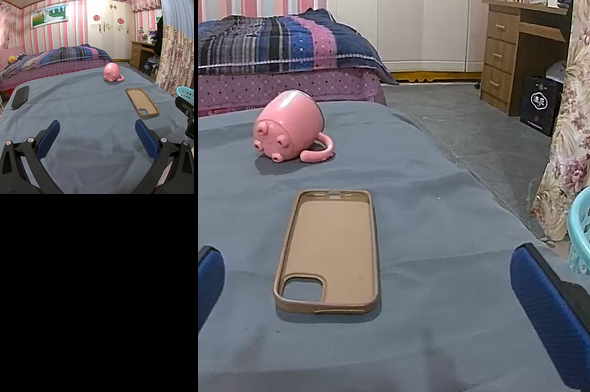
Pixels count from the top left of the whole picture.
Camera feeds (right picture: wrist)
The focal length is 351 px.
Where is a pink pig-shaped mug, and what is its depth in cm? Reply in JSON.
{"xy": [290, 135], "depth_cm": 40.9}
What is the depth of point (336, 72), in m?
1.29
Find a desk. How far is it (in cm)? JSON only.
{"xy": [517, 45], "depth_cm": 197.1}
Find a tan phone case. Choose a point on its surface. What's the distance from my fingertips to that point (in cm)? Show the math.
Where the fingertips would meet: pixel (367, 240), depth ≈ 12.9 cm
Tan phone case: pixel (326, 252), depth ≈ 27.8 cm
Ahead = object depth - fingertip depth = 27.8 - 12.9 = 14.9 cm
Right of the fingertips ≈ -3.2 cm
Down from the fingertips ≈ 5.2 cm
Straight-line distance = sqrt(ahead^2 + right^2 + down^2) = sqrt(14.9^2 + (-3.2)^2 + 5.2^2) = 16.1 cm
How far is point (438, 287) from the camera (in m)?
0.24
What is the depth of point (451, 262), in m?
0.27
